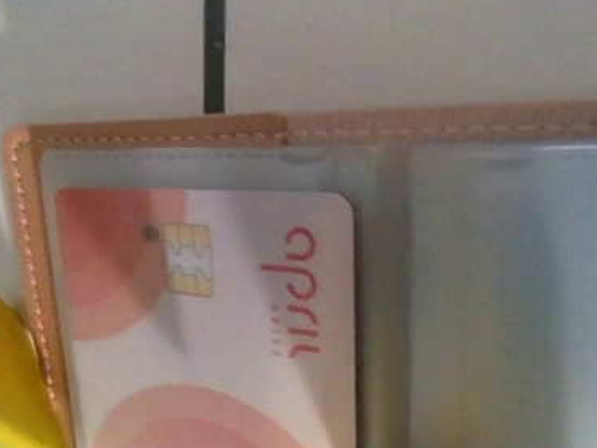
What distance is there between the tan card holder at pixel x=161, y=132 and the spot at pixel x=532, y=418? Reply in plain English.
My estimate is 0.069 m.
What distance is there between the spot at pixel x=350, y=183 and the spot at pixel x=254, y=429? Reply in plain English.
My estimate is 0.042 m.
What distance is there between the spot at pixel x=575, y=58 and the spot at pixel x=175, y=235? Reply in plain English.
My estimate is 0.060 m.
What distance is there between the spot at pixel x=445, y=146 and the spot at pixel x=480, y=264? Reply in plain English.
My estimate is 0.015 m.
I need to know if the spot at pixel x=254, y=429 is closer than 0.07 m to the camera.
No.
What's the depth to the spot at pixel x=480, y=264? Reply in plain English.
Approximately 0.078 m.
